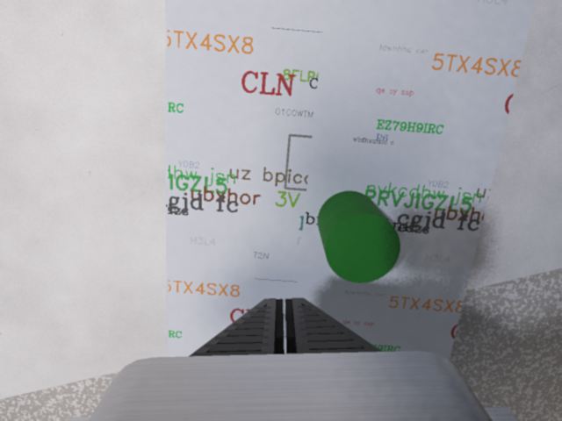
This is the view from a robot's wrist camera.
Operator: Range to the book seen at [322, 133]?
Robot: 177 mm
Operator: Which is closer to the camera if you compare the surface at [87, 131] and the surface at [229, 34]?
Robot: the surface at [229, 34]
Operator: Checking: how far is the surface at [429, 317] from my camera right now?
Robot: 205 mm
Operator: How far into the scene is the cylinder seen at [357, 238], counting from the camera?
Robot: 154 mm
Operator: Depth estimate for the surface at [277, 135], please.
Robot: 178 mm
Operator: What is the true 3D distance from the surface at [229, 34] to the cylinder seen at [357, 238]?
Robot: 99 mm
